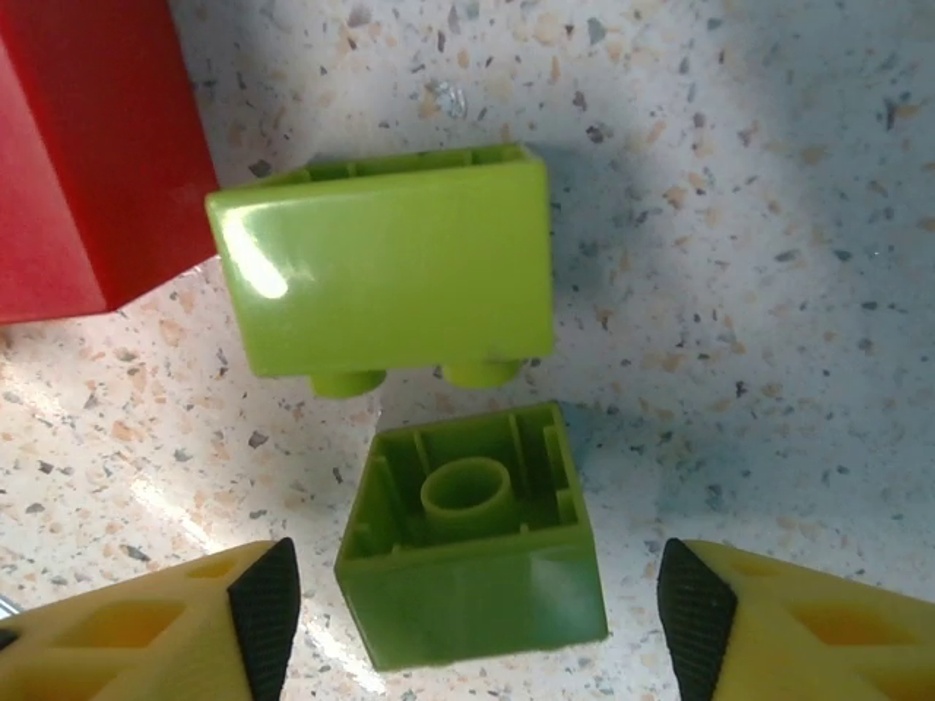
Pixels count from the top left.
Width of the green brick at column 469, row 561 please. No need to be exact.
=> 31 mm.
